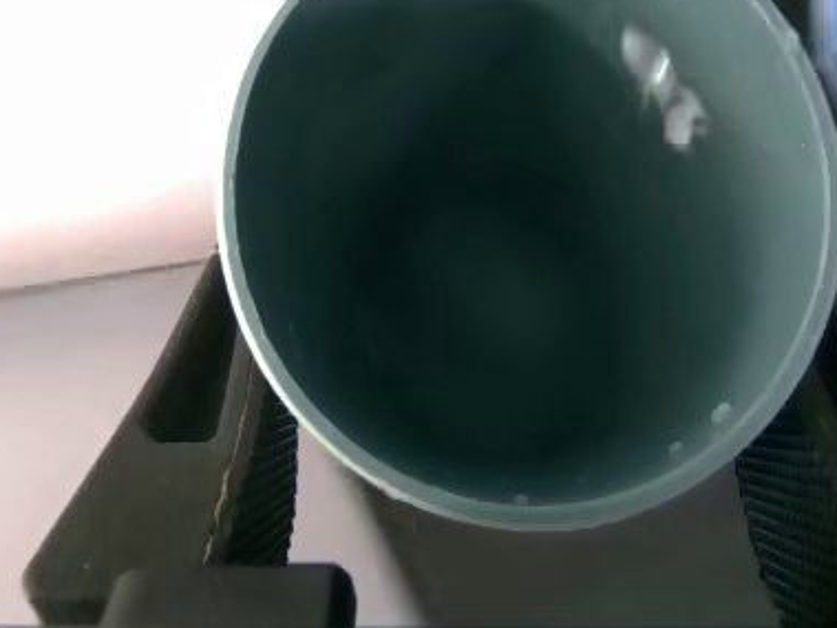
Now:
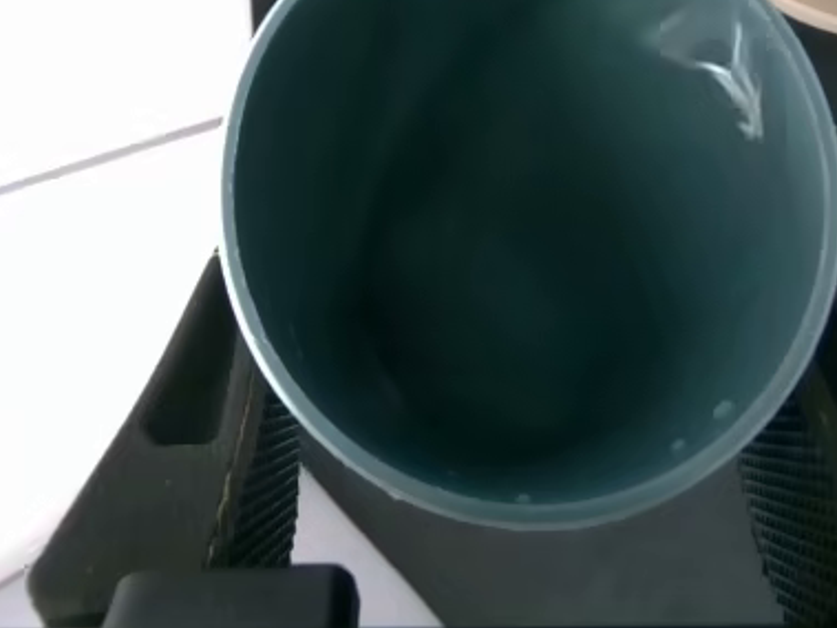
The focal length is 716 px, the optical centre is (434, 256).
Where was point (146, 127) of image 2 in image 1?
out of view
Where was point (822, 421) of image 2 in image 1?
on the gripper
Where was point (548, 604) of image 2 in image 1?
[616, 606]
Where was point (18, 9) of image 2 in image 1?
out of view
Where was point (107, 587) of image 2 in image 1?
on the gripper
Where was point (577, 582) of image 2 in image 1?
[694, 598]
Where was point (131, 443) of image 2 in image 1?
on the gripper
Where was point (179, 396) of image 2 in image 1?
on the gripper
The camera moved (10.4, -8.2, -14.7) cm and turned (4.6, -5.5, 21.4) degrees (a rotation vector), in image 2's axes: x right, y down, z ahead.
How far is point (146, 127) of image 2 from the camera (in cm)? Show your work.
Same point in image 1: out of view, so can't triangulate
Depth by eye: about 46.4 cm
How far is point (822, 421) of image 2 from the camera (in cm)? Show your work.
Same point in image 1: it moves with the camera, so can't triangulate
Depth by eye: about 8.3 cm
